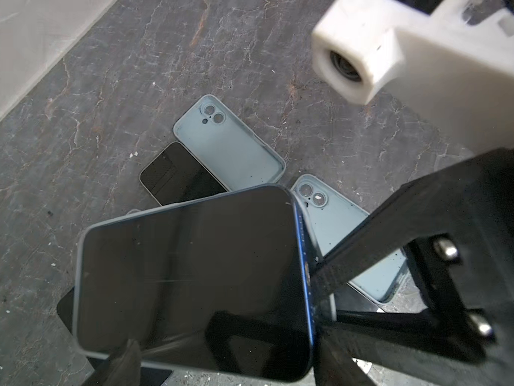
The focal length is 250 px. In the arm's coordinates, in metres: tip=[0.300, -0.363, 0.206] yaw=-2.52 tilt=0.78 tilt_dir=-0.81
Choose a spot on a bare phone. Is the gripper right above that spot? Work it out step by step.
Bare phone: at (179, 177)
Where the gripper would land: (227, 350)
Gap right in the image ≈ -0.081 m
Gap up in the image ≈ 0.155 m
Image right, in the arm's axes = (cos(yaw), sin(yaw)) = (cos(-2.52), sin(-2.52)) = (-0.813, -0.582)
Image up, in the arm's axes = (-sin(yaw), cos(yaw)) = (0.582, -0.813)
Move = gap right · image right + gap up · image up = -0.081 · (-0.813, -0.582) + 0.155 · (0.582, -0.813) = (0.156, -0.079) m
Target = tip + move = (0.300, -0.363) + (0.156, -0.079) = (0.456, -0.442) m
Distance to move = √(0.156² + (-0.079)²) = 0.175 m
Lined up (within 0.02 m)? 0.175 ≥ 0.02, so no
